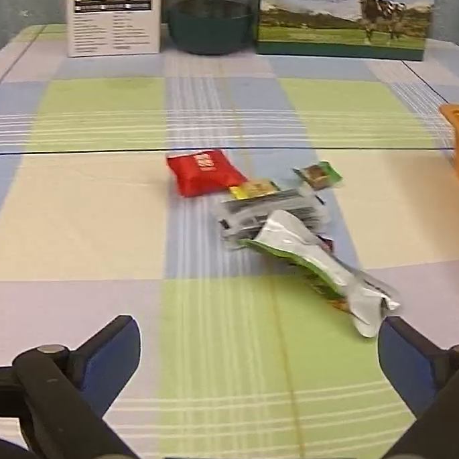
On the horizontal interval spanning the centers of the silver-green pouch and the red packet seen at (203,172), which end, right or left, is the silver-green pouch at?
right
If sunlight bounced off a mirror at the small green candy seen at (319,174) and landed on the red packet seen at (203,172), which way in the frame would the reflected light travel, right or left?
left
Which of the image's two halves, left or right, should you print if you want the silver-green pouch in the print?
right
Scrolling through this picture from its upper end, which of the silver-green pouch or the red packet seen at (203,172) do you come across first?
the red packet
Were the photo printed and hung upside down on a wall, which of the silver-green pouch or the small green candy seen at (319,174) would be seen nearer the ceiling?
the silver-green pouch
